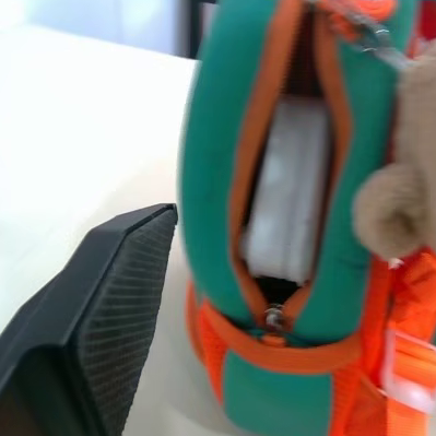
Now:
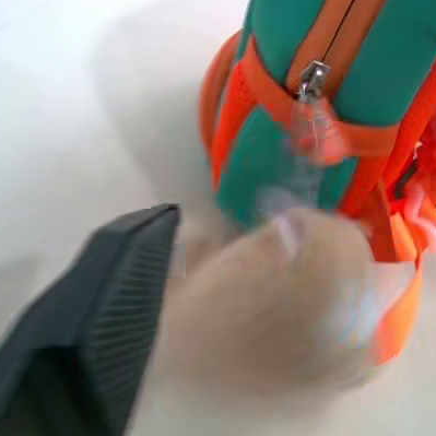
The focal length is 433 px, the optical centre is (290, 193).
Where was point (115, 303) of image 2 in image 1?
on the gripper
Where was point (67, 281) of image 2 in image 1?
on the gripper
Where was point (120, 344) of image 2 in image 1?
on the gripper
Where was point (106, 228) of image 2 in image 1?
on the gripper
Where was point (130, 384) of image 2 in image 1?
on the gripper
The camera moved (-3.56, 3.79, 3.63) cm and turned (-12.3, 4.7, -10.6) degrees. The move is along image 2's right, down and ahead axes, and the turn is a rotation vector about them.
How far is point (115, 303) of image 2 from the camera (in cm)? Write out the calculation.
Match in image 1: it moves with the camera, so can't triangulate
Depth by eye: about 6.5 cm
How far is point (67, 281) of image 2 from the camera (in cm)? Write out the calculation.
Match in image 1: it moves with the camera, so can't triangulate
Depth by eye: about 6.5 cm
